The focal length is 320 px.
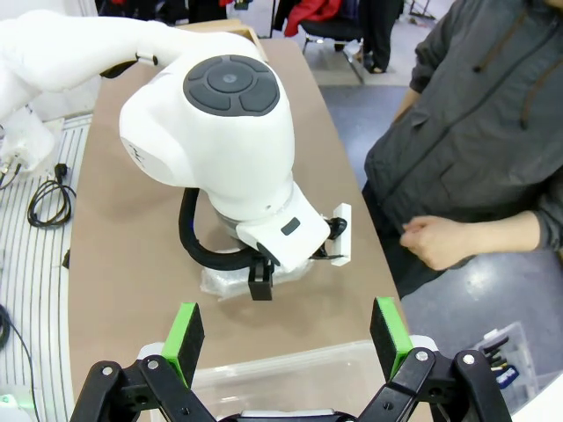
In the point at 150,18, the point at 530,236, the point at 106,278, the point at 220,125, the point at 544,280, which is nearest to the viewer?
the point at 220,125

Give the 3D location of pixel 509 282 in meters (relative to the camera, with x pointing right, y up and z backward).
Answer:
(1.373, -0.396, -1.565)

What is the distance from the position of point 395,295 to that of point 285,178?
1.217 feet

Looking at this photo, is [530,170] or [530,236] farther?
[530,236]

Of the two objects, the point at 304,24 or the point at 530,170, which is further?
the point at 304,24

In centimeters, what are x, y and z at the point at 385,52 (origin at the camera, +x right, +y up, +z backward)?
(81.4, 129.3, -220.4)

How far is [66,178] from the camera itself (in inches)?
29.82

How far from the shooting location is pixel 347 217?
15.25 inches

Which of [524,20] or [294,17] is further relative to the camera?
[294,17]

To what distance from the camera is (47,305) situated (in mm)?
591

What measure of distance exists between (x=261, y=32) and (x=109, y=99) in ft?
6.821

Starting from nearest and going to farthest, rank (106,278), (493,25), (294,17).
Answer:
(493,25) < (106,278) < (294,17)

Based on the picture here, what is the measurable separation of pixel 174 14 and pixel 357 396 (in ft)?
10.441

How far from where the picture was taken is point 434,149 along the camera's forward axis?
1.848ft

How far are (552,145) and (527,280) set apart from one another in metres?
1.748

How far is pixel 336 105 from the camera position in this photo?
207.0 centimetres

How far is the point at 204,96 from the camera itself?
0.214 metres

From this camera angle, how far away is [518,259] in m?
1.644

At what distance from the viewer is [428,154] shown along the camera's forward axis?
578 mm

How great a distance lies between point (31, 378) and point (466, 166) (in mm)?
1003

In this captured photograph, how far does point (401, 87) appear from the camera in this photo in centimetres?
227.6

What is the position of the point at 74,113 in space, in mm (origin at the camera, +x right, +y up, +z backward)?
(-1430, 710, -1807)

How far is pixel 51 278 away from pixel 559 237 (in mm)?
1081
